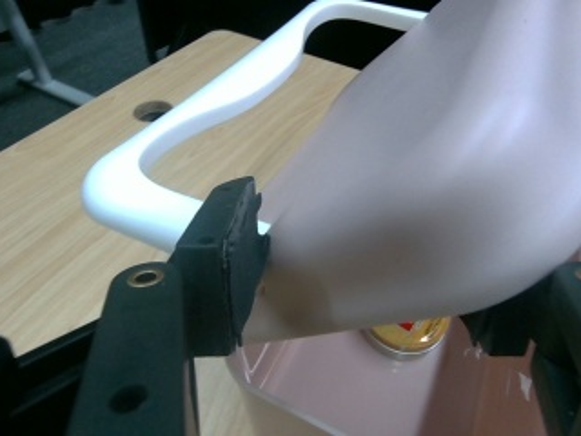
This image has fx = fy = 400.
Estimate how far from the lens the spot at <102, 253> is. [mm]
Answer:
I'd say 369 mm.
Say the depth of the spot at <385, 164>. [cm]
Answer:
Estimated at 8.3 cm.
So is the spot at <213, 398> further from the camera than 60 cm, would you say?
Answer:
no
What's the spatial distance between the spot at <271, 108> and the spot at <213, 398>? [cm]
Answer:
~37.0 cm
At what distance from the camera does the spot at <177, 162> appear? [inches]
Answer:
Approximately 17.8 in.
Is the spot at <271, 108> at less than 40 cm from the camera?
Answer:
no
